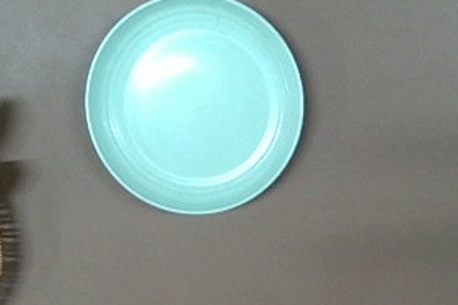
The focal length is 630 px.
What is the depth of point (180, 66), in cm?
58.5
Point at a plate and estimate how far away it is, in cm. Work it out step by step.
Position in the image: (196, 85)
Opposite edges: (85, 102), (302, 102)
Size in pixels = 302 - 85 = 217 px
Actual size ≈ 19.7 cm
Distance = focal length * actual size / size in pixels = 630 * 19.7 / 217 = 57.2 cm
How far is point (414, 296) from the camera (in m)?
0.64
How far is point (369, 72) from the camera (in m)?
0.59
